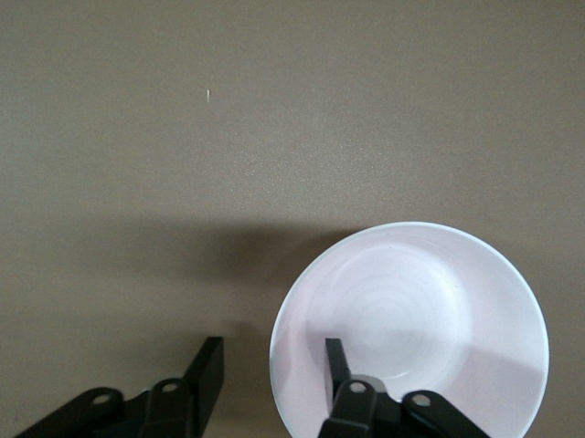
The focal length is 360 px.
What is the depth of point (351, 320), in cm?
18.8
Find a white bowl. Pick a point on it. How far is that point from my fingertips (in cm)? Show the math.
Where the fingertips would meet: pixel (273, 356), depth ≈ 16.4 cm
White bowl: pixel (430, 310), depth ≈ 18.7 cm
Forward = object depth − fingertip depth = 18.7 − 16.4 = 2.3 cm
Right of the fingertips ≈ 8.2 cm
Down from the fingertips ≈ -1.6 cm
Straight-line distance = √(forward² + right² + down²) = √(2.3² + 8.2² + (-1.6)²) = 8.7 cm
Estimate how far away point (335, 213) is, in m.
0.185
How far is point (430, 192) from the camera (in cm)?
18.5
